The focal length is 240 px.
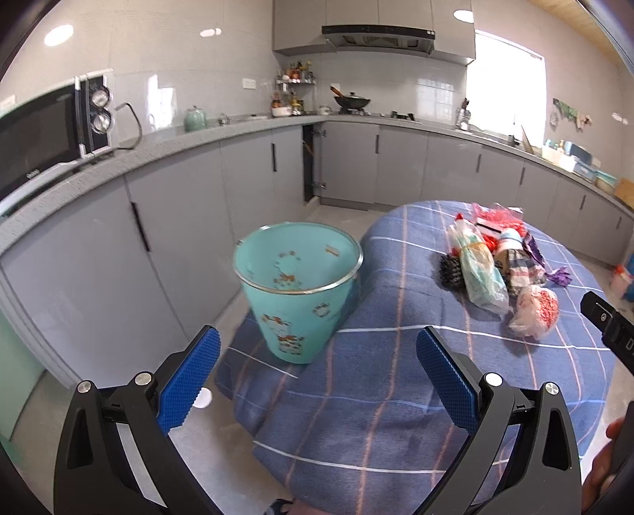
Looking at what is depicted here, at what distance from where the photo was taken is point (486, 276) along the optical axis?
259 mm

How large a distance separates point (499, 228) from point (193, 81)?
1.641 metres

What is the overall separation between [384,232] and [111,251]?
632 mm

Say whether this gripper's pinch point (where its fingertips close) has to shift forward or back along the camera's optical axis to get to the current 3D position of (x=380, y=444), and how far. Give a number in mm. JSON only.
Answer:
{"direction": "forward", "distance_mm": 40}

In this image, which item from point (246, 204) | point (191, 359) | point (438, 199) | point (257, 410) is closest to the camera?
point (191, 359)

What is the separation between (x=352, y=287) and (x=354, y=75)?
7.669 ft

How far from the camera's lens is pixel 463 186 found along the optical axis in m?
1.625

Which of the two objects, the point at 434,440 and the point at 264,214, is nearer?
the point at 434,440

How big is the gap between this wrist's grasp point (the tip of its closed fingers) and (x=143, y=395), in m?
0.095

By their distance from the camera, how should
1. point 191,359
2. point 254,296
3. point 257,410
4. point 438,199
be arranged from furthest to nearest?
point 438,199, point 257,410, point 254,296, point 191,359

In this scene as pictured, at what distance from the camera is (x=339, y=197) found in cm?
204.3

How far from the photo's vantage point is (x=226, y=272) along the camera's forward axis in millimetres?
977

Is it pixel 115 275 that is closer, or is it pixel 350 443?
pixel 350 443

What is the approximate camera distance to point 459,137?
4.691ft

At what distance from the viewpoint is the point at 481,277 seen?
0.870 feet

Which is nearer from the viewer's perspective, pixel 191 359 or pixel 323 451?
pixel 191 359

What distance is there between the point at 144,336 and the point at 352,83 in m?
2.493

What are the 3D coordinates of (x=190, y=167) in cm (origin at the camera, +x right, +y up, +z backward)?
(-39.7, 29.0, -65.0)

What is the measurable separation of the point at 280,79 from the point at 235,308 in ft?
6.787

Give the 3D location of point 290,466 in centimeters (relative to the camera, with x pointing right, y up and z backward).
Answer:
(-2.7, -20.3, -17.7)

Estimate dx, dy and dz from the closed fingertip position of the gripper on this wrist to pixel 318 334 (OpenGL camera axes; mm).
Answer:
(3, -93, -282)

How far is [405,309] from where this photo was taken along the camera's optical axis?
28.0 centimetres

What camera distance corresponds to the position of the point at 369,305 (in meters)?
0.311

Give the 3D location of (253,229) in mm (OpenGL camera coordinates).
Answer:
(-303, 146, -1120)

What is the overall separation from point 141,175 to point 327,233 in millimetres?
503

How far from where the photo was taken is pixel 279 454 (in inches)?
7.56

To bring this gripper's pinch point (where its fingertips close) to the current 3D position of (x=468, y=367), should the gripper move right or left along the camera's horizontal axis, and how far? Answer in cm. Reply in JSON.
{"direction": "right", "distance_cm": 5.4}
